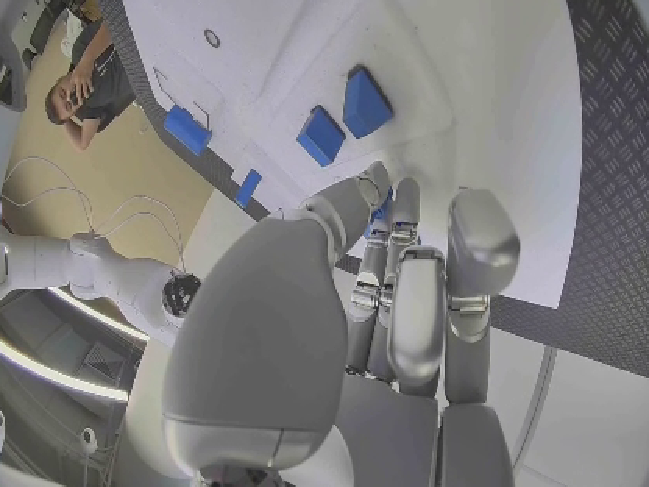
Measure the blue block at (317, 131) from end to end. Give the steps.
True span ≈ 2.2 cm
Endpoints: (306, 120), (338, 152)
Span in the image = √((338 − 306)² + (152 − 120)²) = 45 px
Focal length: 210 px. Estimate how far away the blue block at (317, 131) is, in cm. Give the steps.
Depth = focal length × true span / span in the image = 210 × 2.2 / 45 = 10.3 cm
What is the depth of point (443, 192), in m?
0.114
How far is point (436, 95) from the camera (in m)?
0.067
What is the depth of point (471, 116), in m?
0.067
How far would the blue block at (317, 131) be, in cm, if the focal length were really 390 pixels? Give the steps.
Depth = focal length × true span / span in the image = 390 × 2.2 / 45 = 19.1 cm
